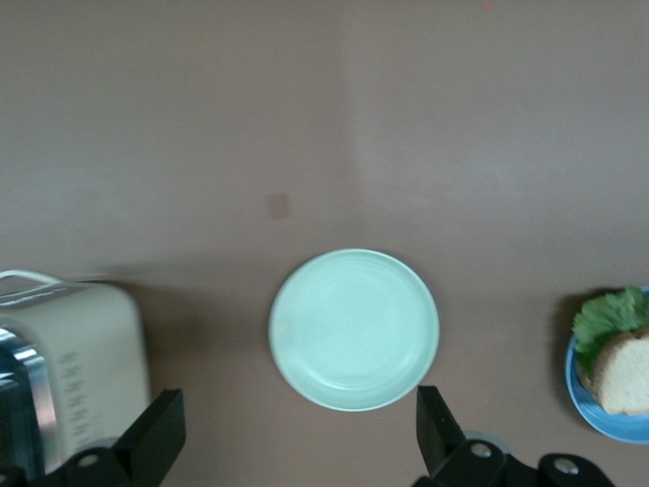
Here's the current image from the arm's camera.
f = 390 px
Prompt: What's the along-axis gap between the gripper tips and the sandwich at pixel <621, 357>? Answer in a sentence.
Response: Along the gripper's pointing direction, the sandwich at pixel <621, 357> lies ahead of the fingertips by 10.5 inches.

Prompt: How far laterally do the gripper fingers have to travel to be aligned with the sandwich at pixel <621, 357>? Answer in a sentence.
Response: The lateral shift required before the jaws line up with the sandwich at pixel <621, 357> is 13.4 inches right.

